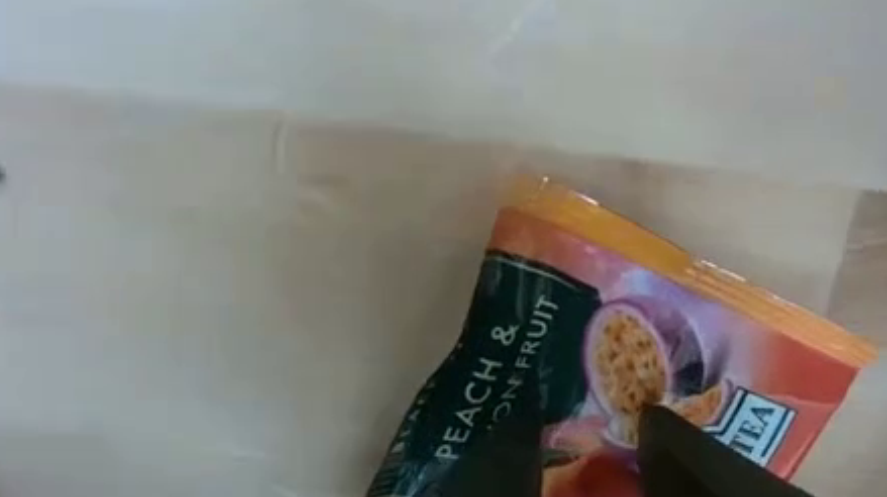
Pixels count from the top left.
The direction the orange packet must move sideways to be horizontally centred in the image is left.
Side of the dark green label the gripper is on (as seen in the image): right
